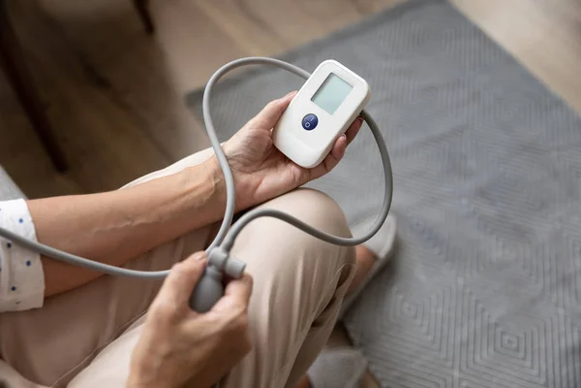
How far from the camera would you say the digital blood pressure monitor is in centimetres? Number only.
92.1
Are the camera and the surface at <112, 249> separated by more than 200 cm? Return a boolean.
False
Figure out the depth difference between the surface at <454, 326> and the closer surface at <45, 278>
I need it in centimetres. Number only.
34.2
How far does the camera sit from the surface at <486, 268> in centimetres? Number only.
120.1
